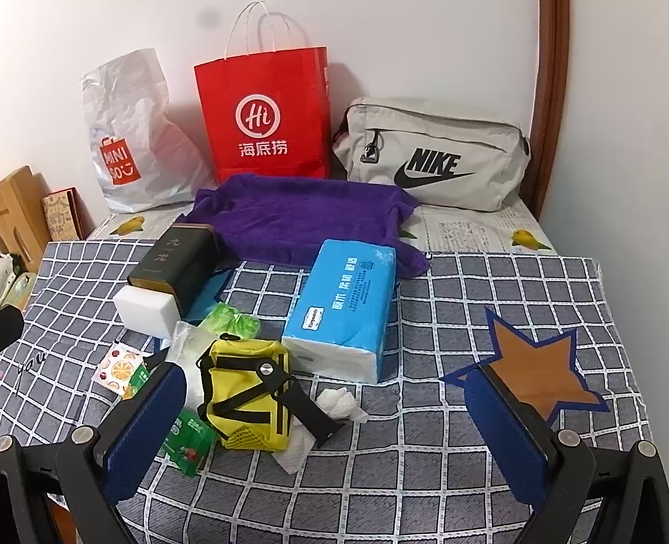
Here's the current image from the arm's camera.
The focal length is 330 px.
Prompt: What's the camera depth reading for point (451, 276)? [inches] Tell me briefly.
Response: Roughly 16.3 in from the viewpoint.

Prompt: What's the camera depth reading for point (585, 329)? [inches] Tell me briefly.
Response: Roughly 12.9 in from the viewpoint.

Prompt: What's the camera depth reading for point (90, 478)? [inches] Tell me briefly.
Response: Roughly 1.8 in from the viewpoint.

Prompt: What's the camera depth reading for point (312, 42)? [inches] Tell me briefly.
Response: Roughly 21.6 in from the viewpoint.

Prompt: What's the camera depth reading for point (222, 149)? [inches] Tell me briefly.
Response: Roughly 23.1 in from the viewpoint.

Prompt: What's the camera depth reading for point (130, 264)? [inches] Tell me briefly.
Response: Roughly 17.9 in from the viewpoint.

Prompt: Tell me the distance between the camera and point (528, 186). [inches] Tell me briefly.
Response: Approximately 27.1 in.

